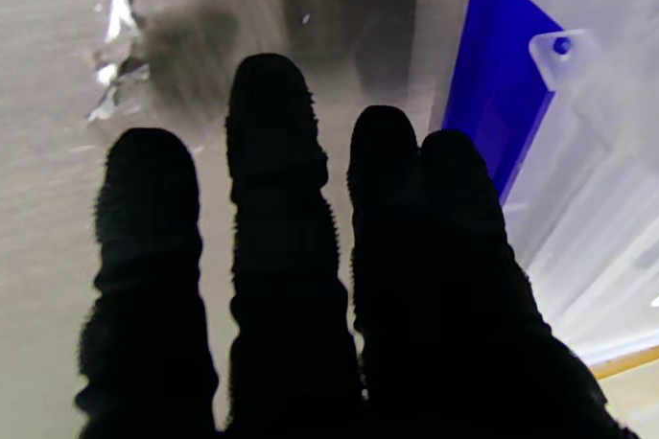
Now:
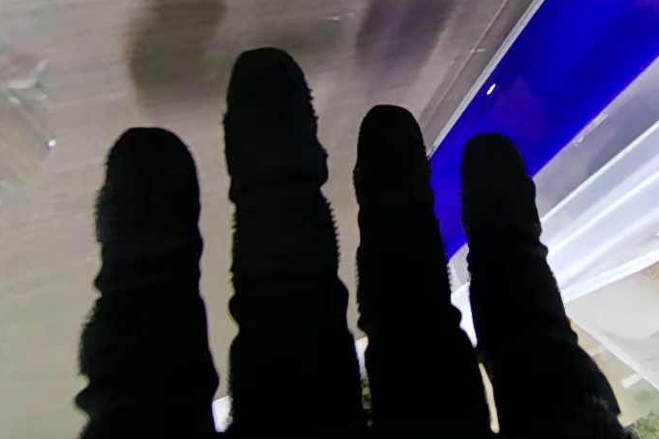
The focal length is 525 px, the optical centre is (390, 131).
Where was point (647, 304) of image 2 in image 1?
out of view
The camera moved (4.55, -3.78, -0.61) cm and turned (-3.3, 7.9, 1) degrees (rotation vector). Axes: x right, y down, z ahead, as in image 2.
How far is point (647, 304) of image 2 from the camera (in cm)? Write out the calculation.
In image 1: out of view, so can't triangulate
Depth by eye ~ 59.9 cm
